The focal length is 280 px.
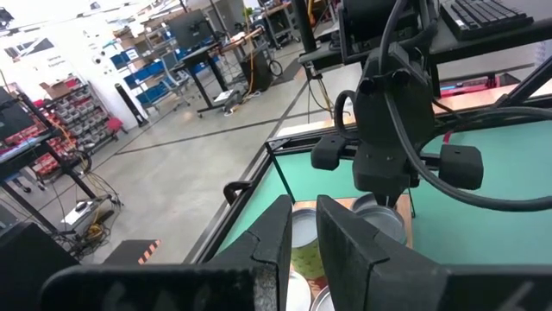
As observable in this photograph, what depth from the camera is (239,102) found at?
15.143 feet

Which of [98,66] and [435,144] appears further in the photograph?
[98,66]

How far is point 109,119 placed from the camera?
5332 millimetres

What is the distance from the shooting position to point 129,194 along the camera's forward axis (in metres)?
3.31

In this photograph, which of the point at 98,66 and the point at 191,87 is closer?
the point at 98,66

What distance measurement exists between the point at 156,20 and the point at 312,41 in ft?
17.14

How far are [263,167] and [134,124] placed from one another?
18.803 ft

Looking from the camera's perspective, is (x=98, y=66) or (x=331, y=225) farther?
(x=98, y=66)

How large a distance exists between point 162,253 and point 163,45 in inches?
175.40

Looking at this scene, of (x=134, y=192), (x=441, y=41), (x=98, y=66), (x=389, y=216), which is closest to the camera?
(x=389, y=216)

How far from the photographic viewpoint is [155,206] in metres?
2.83

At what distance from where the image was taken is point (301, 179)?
0.64 m

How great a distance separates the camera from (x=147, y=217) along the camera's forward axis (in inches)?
106.24

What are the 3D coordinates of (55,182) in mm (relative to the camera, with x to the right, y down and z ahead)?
(-2834, 313, 3515)

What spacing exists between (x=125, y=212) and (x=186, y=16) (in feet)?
9.42

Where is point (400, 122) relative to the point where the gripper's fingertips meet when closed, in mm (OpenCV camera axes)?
(81, -46, 99)

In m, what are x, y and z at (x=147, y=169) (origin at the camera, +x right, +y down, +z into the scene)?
(-1.755, 0.157, 3.744)

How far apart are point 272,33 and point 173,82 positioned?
2170 millimetres

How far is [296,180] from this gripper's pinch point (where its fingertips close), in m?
0.54

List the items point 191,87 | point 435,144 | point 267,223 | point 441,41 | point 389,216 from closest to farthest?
point 267,223
point 389,216
point 435,144
point 441,41
point 191,87

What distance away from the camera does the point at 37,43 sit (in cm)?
445.2

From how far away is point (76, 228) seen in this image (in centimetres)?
268.8

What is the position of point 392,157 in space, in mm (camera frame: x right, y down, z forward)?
(106, 0, 259)

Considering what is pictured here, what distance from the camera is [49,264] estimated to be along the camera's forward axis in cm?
201.5

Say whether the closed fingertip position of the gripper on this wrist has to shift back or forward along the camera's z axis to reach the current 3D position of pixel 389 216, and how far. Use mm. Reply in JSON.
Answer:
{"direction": "forward", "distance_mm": 189}

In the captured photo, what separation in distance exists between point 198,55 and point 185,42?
0.26m

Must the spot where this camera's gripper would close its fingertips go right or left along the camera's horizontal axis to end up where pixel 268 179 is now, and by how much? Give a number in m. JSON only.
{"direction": "left", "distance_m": 0.034}
